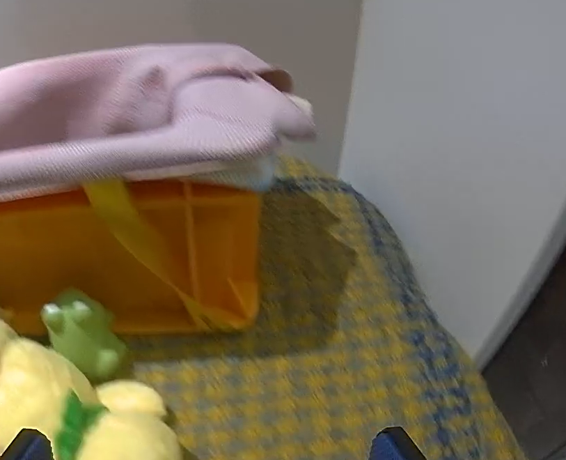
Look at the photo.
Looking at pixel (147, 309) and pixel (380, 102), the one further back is pixel (380, 102).
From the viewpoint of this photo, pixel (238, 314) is 0.269 meters away.
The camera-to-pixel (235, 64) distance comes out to 0.278 meters.
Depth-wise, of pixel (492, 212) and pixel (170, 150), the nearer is pixel (170, 150).
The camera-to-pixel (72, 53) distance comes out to 0.423 meters.
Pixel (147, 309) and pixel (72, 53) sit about 0.339 meters from each other.
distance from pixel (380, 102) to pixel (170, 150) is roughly 0.361 meters
